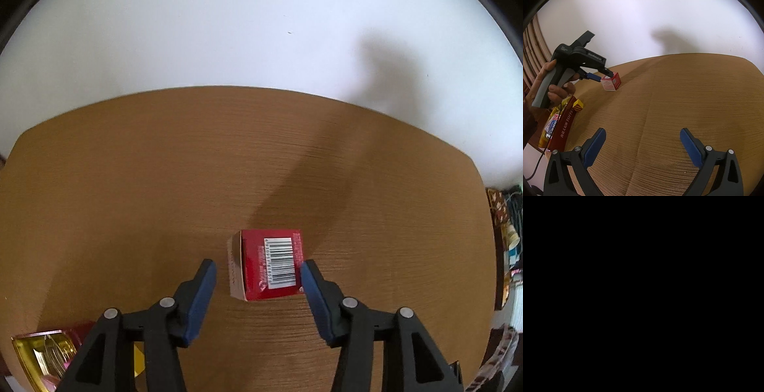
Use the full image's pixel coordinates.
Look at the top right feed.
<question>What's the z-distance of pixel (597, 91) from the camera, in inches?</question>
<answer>13.2</answer>
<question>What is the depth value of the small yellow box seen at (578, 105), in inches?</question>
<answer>10.5</answer>
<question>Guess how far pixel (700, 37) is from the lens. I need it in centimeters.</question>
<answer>24.4</answer>
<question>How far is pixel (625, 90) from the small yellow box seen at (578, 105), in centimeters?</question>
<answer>18.0</answer>
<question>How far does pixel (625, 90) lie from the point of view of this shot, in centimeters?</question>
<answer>27.2</answer>
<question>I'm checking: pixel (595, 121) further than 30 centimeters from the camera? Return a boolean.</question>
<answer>false</answer>
